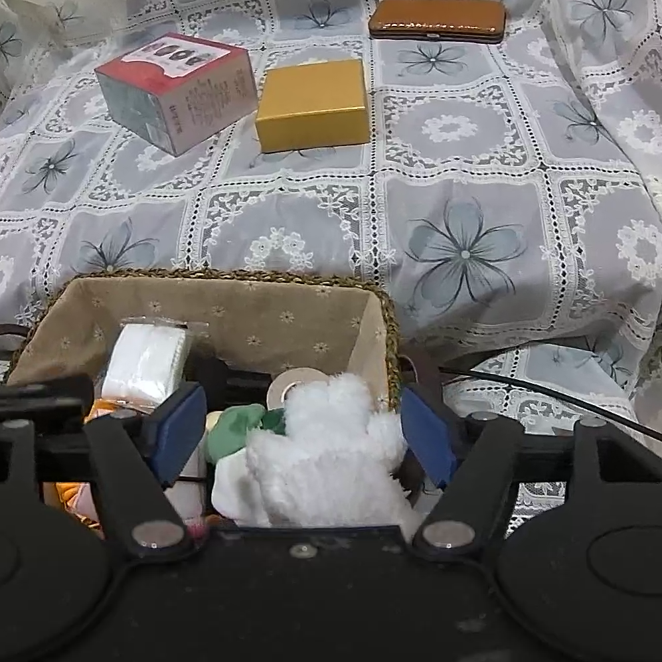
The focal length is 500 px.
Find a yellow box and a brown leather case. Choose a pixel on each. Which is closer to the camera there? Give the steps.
Yellow box: pixel (313, 105), depth ≈ 36.7 cm
Brown leather case: pixel (453, 18), depth ≈ 48.1 cm
Comparison: 36.7 < 48.1
Closer: yellow box
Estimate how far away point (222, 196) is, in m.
0.350
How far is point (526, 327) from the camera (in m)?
0.305
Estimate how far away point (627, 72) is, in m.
0.328
